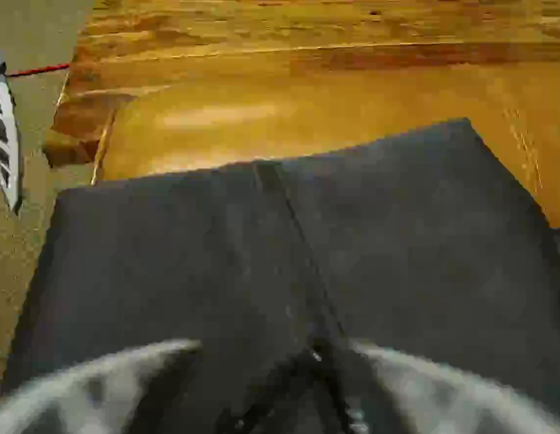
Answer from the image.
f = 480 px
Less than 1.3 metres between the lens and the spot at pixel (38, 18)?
No.
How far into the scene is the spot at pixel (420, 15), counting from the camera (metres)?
0.952 metres.
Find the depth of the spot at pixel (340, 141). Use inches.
14.8 inches.
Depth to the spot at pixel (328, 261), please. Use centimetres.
15.9 centimetres.
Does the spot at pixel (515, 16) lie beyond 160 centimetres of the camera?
No.
